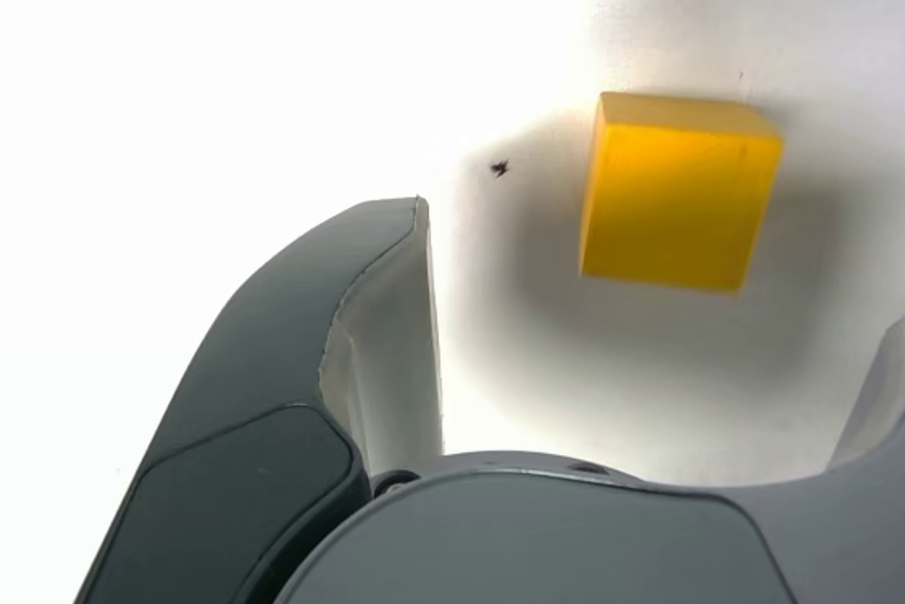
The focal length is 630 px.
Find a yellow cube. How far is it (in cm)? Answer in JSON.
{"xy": [681, 192], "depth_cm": 14.7}
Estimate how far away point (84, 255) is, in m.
0.249
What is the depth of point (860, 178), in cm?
17.5
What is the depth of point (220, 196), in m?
0.223
